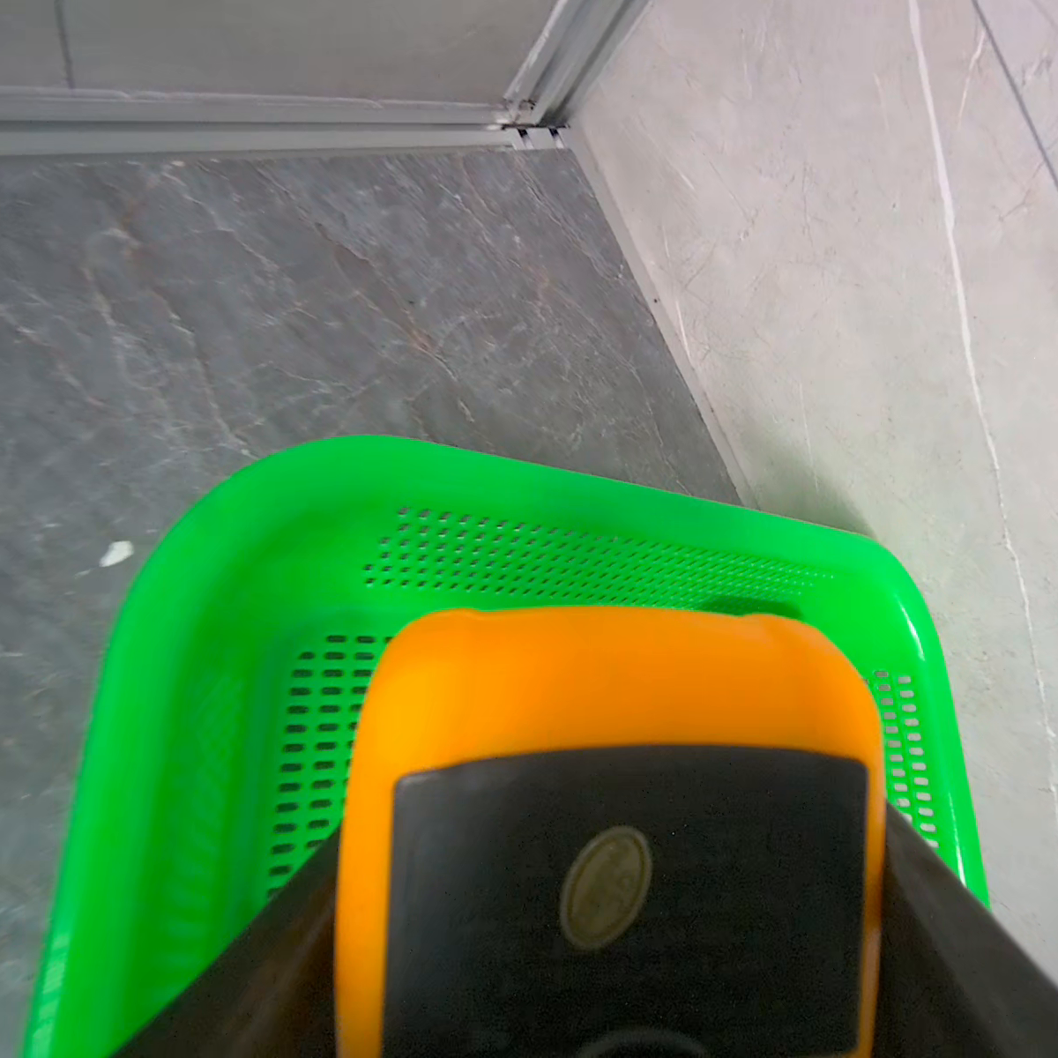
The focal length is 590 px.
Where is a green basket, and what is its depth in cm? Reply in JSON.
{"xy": [356, 534], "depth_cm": 20.7}
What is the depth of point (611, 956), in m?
0.062
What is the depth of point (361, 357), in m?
0.296
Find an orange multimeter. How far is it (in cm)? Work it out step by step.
Position in the image: (609, 875)
Opposite edges: (342, 832), (883, 832)
Span in pixels = 883 - 342 = 541 px
Real span ≈ 6.2 cm
Distance from the camera = focal length × real span / span in pixels = 590 × 6.2 / 541 = 6.8 cm
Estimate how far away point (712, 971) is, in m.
0.064
